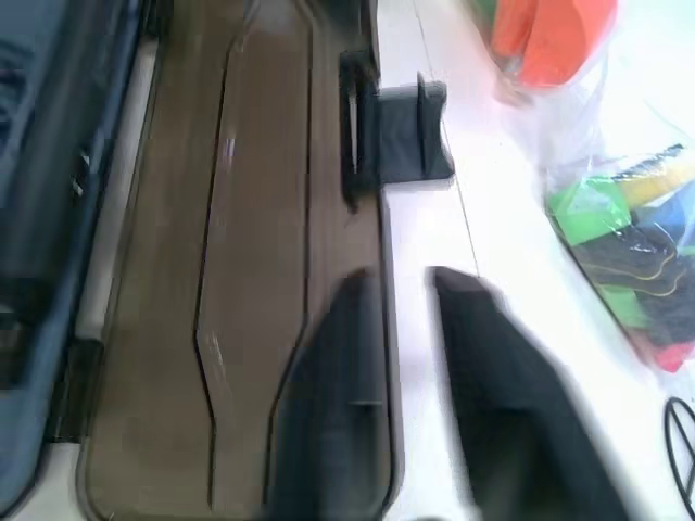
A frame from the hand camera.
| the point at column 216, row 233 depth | 0.150 m. |
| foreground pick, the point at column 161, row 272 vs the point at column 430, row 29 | The point at column 161, row 272. |
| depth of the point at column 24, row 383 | 0.111 m. |
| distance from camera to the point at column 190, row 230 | 0.147 m. |
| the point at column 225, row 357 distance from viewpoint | 0.134 m. |
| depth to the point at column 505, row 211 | 0.347 m. |
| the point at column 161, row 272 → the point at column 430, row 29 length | 0.333 m. |
